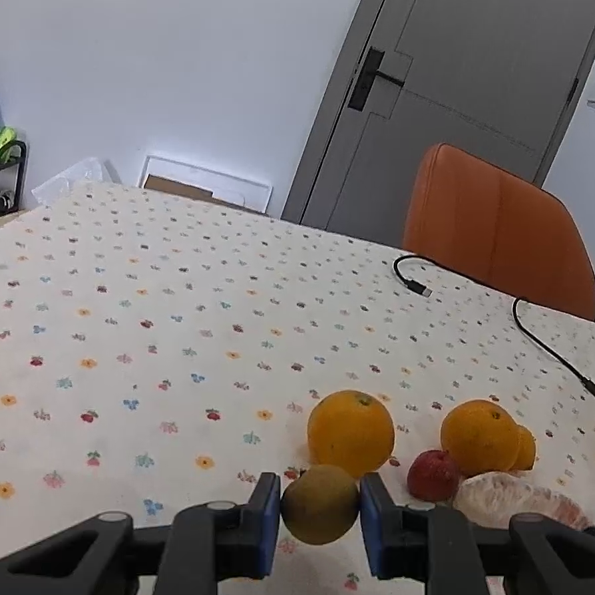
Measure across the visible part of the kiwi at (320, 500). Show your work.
True span ~ 2.5 cm
Edge pixels: (320, 464), (320, 545)
Span in pixels = 545 - 464 = 81 px
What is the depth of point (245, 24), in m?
1.368
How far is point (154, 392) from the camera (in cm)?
22.5
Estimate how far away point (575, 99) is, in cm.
153.6
